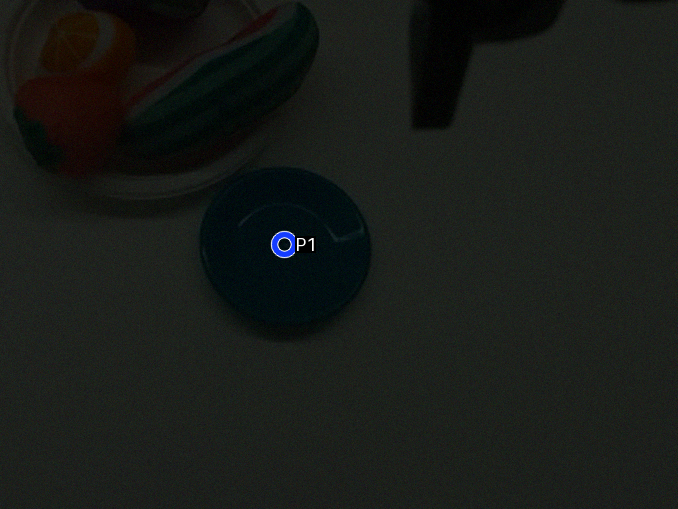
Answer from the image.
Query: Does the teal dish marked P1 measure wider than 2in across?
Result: Yes
